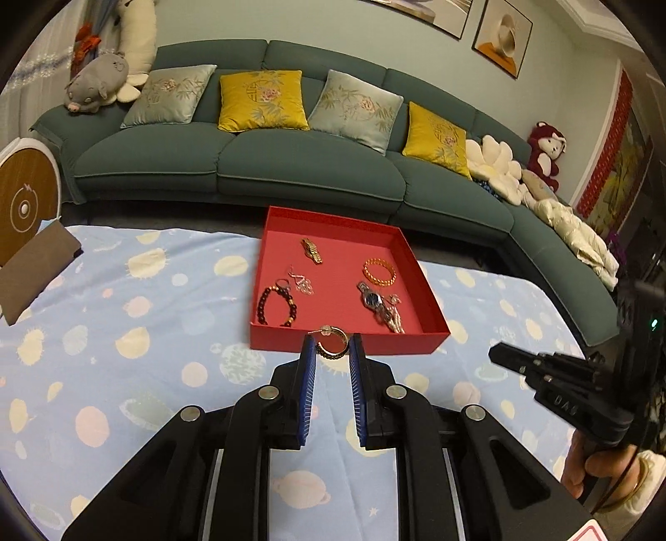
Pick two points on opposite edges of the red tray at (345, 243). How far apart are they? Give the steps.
Physical size ≈ 25.5 cm
Edges: (255, 277), (429, 288)
Apparent size = sqrt((429 - 255)^2 + (288 - 277)^2) = 174 px
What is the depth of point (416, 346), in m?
0.31
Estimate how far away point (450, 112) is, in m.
1.30
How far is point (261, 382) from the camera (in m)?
0.25
